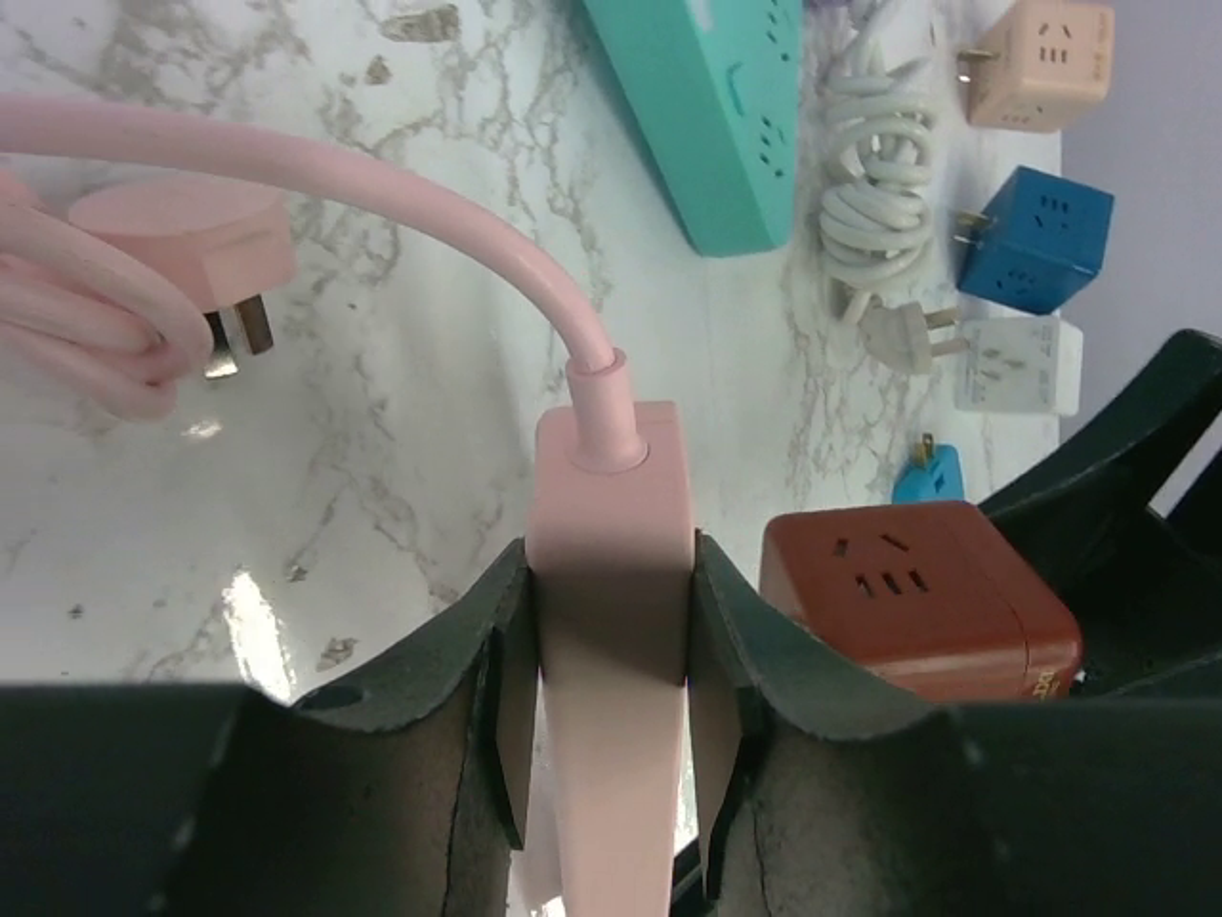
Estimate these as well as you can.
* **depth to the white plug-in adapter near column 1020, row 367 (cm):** 46.2
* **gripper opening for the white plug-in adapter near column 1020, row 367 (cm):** 7.4
